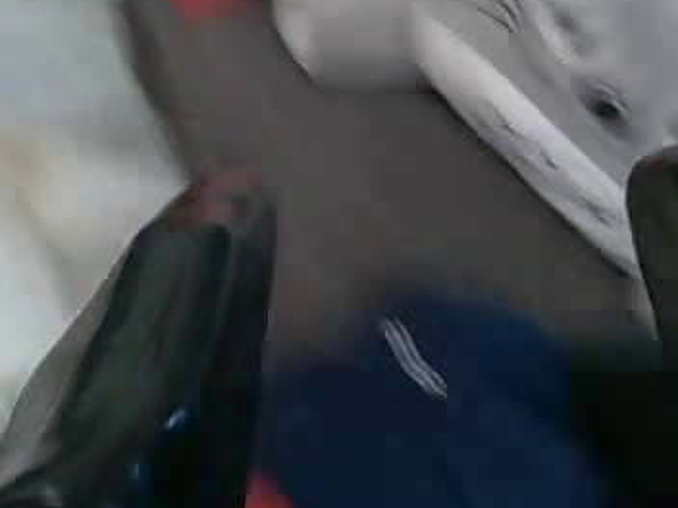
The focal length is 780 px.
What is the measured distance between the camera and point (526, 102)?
632mm

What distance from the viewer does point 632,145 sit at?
0.593m

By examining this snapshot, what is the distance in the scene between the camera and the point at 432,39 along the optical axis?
68.0 centimetres

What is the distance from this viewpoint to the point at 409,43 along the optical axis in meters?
0.692

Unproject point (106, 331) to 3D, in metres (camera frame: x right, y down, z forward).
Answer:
(-0.019, 0.006, 0.064)

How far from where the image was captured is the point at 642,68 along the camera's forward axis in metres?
0.580

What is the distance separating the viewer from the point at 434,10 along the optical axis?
0.691 m

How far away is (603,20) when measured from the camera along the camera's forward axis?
1.951 ft

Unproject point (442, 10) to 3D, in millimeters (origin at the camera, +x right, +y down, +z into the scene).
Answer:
(91, -217, 686)

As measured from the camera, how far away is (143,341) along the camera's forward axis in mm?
63

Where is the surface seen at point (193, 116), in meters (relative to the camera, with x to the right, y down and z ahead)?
(-0.160, -0.151, 0.845)

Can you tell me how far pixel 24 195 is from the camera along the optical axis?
1.031m

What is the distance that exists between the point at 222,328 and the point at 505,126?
2.037ft

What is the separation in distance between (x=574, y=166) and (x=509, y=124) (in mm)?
65
